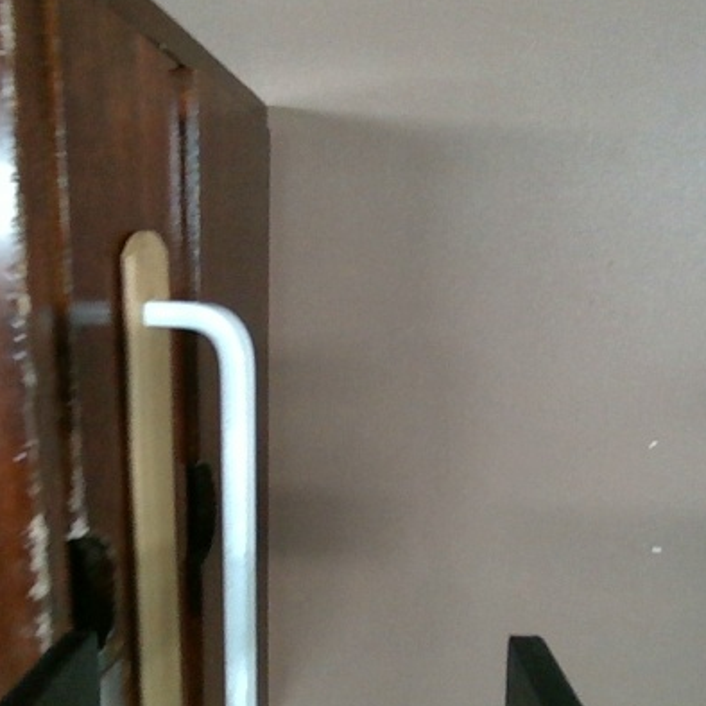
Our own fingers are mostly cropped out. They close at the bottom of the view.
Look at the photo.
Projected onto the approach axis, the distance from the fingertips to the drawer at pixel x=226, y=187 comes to 12 centimetres.
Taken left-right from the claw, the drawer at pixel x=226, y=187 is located 4 centimetres to the left.
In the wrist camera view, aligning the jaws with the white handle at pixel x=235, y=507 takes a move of 2 centimetres to the left and 3 centimetres up.
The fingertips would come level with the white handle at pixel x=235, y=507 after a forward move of 5 centimetres.
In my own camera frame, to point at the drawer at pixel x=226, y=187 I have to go up.
